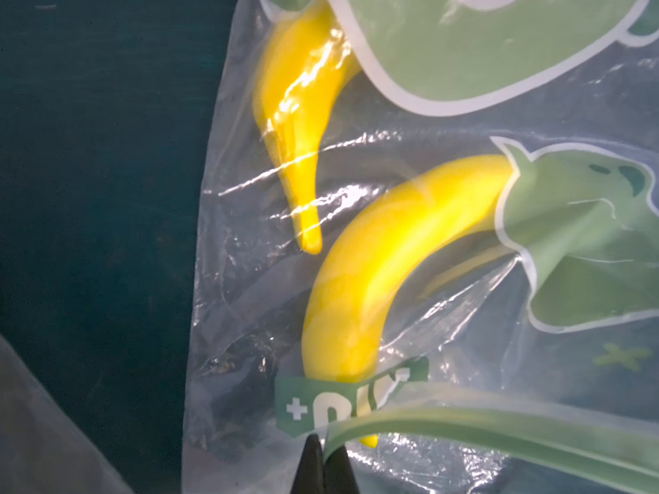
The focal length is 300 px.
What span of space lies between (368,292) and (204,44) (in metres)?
0.117

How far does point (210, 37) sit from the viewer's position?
0.126 meters

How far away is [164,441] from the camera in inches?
4.42

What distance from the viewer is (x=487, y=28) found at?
10.9cm

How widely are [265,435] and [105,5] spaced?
0.565 feet

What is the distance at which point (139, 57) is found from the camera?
122mm

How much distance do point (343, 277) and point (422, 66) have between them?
7.5 cm

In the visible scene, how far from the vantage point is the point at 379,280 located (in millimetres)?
113

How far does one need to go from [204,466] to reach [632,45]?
23.8cm

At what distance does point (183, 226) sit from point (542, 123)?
0.498 feet

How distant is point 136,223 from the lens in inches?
4.57

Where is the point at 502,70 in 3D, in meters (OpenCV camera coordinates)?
(0.065, -0.062, 0.116)

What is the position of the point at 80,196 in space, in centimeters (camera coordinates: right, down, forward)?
(-9.4, -1.8, 11.2)

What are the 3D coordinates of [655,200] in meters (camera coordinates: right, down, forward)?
(0.144, -0.019, 0.136)

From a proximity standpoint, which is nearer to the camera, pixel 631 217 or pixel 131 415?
pixel 131 415

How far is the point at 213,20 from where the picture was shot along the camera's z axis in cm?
12.7

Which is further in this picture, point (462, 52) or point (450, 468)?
point (450, 468)

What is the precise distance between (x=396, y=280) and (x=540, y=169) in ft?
0.240

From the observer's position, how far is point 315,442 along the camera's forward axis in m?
0.083

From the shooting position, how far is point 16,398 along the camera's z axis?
0.321 feet
